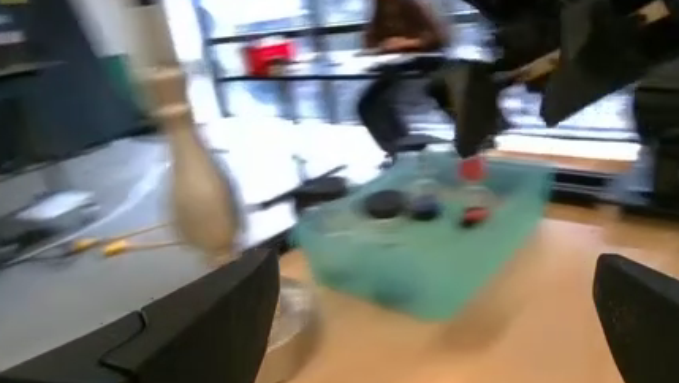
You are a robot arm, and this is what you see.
1. Relative to the camera, is the spot at pixel (630,51) farther off than the spot at pixel (65,328)? Return a boolean.
False
2. what is distance of the spot at pixel (437,325) to the camera
Give it in inches.
17.6 inches.
3. Could you check if the spot at pixel (488,109) is closer to the camera than 20 inches? Return a boolean.
True
4. Camera-to-spot at pixel (269,200) range (inches)?
129.9 inches.
5. Is the spot at pixel (192,147) or the spot at pixel (542,73) the nearer one?
The spot at pixel (542,73).
